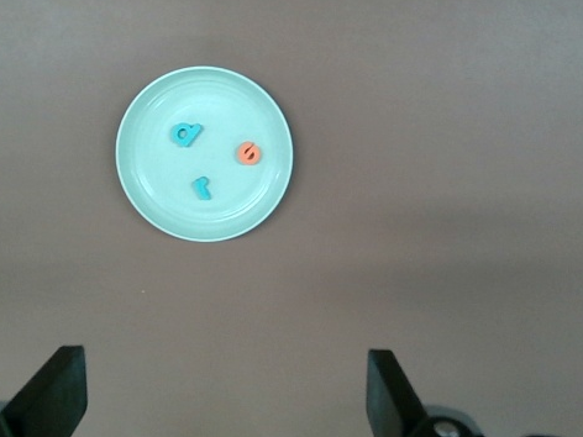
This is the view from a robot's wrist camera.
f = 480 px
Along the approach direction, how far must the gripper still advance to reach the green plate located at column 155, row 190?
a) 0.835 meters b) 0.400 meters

b

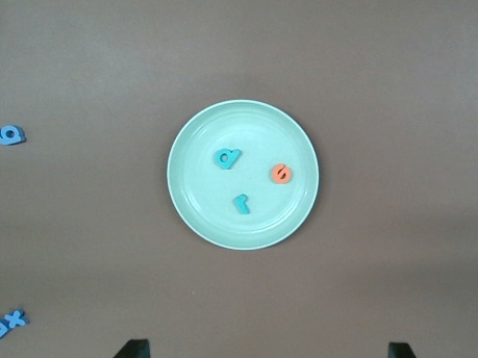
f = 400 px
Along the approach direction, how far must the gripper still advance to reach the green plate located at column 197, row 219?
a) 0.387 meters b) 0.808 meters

a

